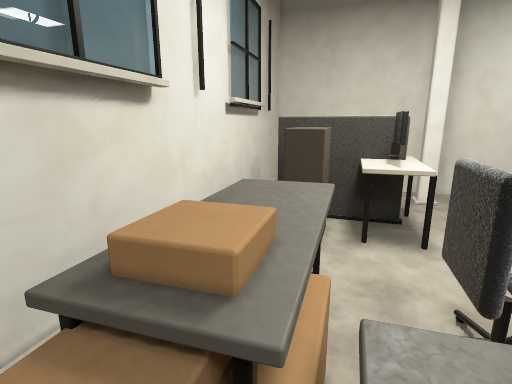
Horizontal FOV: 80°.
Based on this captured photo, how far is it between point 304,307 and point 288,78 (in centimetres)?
483.9

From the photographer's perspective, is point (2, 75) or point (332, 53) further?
point (332, 53)

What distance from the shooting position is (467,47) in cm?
443.2

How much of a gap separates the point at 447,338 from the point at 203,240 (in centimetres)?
57.6

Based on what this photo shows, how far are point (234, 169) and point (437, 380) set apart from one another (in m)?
3.185

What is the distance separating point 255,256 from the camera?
0.889 meters

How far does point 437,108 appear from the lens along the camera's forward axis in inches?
157.81

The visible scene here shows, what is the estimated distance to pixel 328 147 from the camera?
3.007 meters

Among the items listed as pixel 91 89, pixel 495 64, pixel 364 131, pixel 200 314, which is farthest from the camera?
pixel 495 64

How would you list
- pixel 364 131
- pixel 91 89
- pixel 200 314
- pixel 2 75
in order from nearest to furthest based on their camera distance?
pixel 200 314, pixel 2 75, pixel 91 89, pixel 364 131

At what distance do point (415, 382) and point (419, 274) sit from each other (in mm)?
2142

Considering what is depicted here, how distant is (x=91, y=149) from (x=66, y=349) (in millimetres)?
1130

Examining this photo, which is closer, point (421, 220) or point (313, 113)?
point (421, 220)

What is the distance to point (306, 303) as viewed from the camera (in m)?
1.122

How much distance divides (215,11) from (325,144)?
5.343ft

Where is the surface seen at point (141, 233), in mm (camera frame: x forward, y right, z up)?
(853, -323, -117)

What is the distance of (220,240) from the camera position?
2.631 ft

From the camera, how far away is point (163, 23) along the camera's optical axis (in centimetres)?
210.6

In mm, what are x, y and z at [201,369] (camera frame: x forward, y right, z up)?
(684, -123, -401)

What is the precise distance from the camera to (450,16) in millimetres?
3756

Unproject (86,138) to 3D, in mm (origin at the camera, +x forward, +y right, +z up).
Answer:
(1561, -874, 276)

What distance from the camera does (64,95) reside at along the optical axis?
1427 millimetres
